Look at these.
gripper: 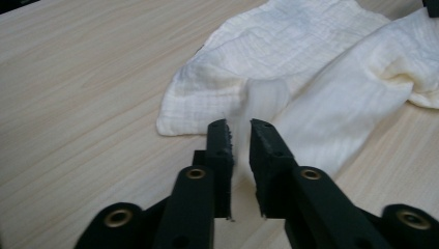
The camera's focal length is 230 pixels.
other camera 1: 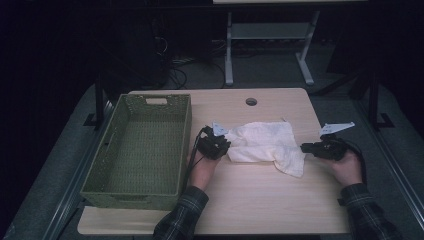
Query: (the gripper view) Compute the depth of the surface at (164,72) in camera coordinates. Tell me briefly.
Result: 0.22 m, roughly.
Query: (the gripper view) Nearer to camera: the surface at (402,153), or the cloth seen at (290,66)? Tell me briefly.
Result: Pretty sure it's the surface at (402,153).
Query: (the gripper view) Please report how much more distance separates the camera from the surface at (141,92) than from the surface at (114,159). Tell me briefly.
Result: 0.03 m more distance.
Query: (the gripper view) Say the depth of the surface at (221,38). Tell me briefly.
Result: Maybe 0.24 m.
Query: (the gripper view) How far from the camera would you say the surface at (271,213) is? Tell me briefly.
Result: Approximately 0.08 m.
